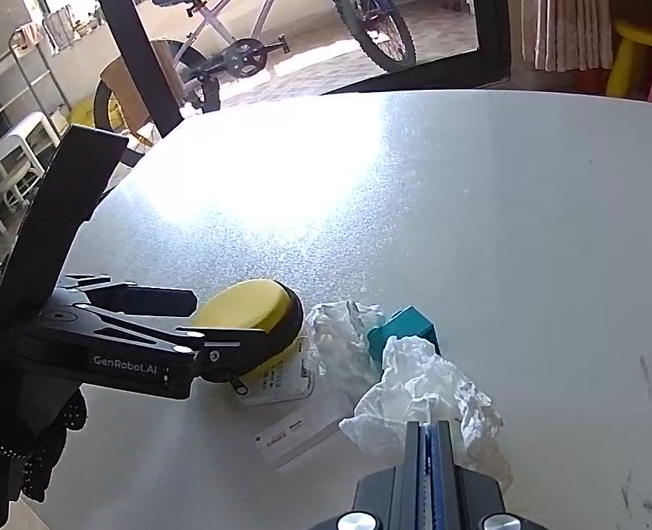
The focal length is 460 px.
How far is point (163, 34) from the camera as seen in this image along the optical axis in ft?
4.718

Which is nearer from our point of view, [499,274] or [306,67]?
[499,274]

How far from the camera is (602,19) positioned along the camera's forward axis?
0.994 meters

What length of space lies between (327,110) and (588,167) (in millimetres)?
312

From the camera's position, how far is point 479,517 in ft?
0.253

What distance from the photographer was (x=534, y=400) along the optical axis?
0.203 metres

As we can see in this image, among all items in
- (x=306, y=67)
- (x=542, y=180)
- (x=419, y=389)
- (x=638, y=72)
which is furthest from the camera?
(x=306, y=67)

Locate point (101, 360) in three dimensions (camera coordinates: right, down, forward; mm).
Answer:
(-94, 35, 168)

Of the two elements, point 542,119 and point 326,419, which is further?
point 542,119

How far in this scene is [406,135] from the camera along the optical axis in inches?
16.82

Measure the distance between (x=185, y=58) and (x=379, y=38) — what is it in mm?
721

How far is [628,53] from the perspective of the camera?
1021 millimetres

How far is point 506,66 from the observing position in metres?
1.409

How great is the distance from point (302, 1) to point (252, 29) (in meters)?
1.039

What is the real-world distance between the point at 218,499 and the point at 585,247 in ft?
0.890

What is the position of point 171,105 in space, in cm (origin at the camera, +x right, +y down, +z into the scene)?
(-49.6, -50.0, 131.5)

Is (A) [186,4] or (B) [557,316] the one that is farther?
(A) [186,4]

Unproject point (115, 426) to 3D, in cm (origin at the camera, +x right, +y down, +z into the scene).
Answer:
(-15.6, 10.7, 28.8)

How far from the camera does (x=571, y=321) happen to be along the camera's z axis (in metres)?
0.227

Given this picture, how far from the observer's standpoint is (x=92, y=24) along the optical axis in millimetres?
2415

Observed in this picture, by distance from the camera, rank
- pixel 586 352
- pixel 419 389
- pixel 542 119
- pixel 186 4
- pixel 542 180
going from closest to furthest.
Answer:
pixel 419 389 < pixel 586 352 < pixel 542 180 < pixel 542 119 < pixel 186 4

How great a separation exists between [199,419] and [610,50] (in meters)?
1.399

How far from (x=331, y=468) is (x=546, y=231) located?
20.5 centimetres
